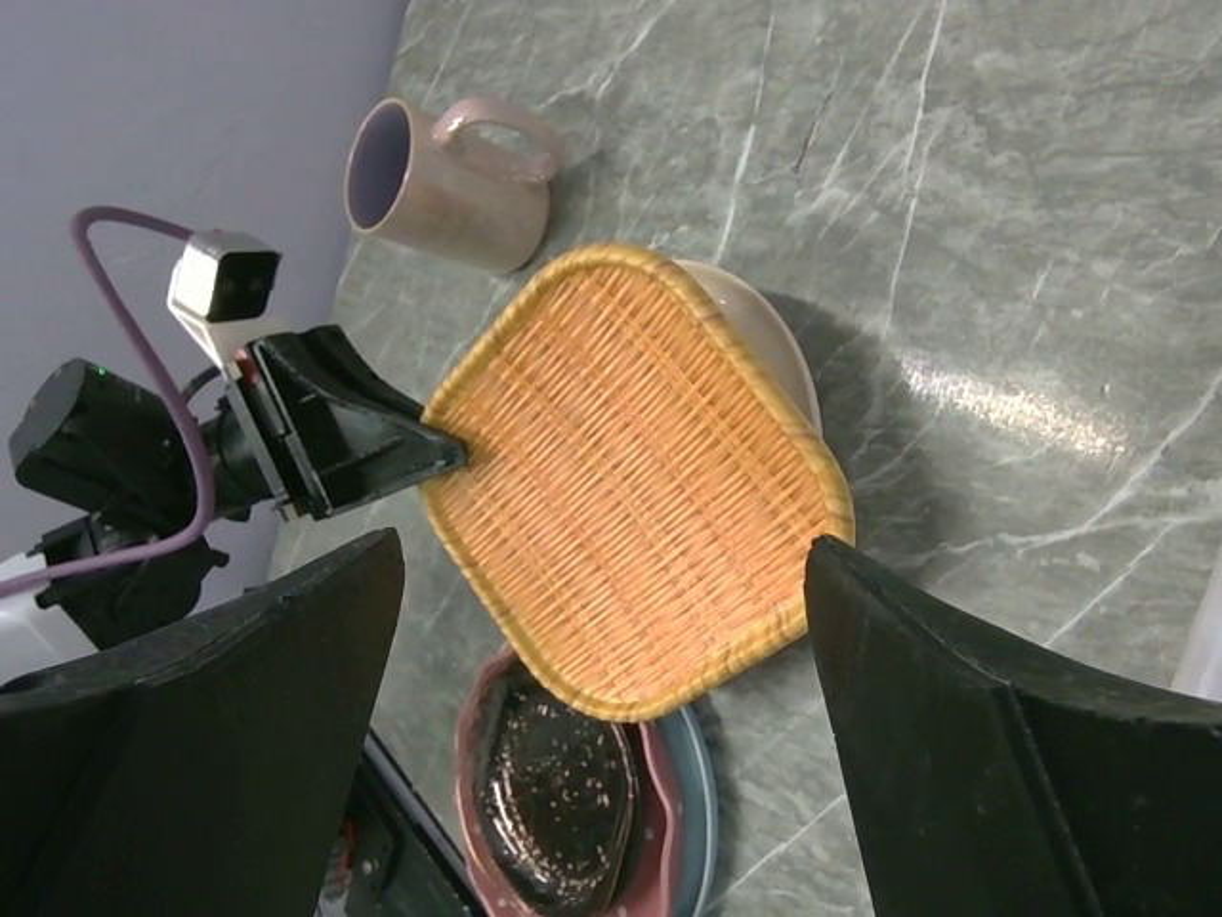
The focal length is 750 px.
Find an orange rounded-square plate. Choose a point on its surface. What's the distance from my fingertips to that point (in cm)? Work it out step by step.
Where the fingertips would meet: pixel (598, 547), depth ≈ 14.9 cm
Orange rounded-square plate: pixel (640, 507), depth ≈ 35.9 cm
Ahead = object depth - fingertip depth = 35.9 - 14.9 = 21.0 cm
Right of the fingertips ≈ 1.3 cm
Down from the fingertips ≈ 0.7 cm
Straight-line distance = √(ahead² + right² + down²) = √(21.0² + 1.3² + 0.7²) = 21.1 cm
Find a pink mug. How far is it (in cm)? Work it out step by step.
Pixel: (449, 182)
Edges: (354, 143), (551, 203)
Span in the image = √((551 - 354)² + (203 - 143)²) = 206 px
Physical span ≈ 13.6 cm
Distance = focal length · physical span / span in the image = 750 · 13.6 / 206 = 49.5 cm
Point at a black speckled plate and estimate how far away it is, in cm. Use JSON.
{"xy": [554, 784], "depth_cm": 44.6}
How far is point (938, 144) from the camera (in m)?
0.347
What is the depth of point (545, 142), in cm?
48.2
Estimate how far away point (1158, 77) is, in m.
0.289
